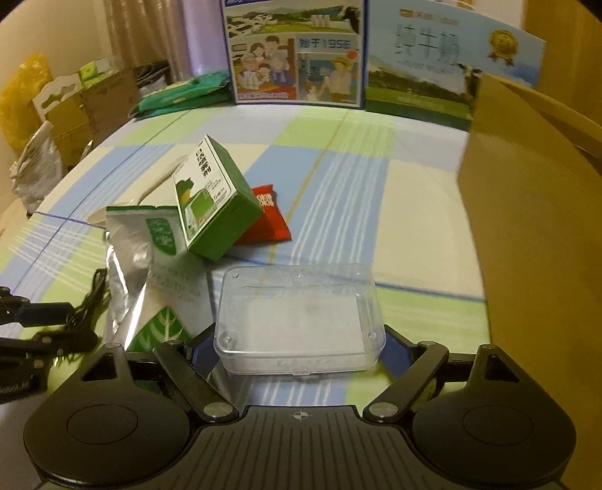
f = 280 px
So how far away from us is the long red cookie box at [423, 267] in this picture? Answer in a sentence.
I can't find the long red cookie box in this picture.
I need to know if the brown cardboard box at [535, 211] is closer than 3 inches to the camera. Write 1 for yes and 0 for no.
0
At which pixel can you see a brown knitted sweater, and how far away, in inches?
No brown knitted sweater in view, so I can't say.
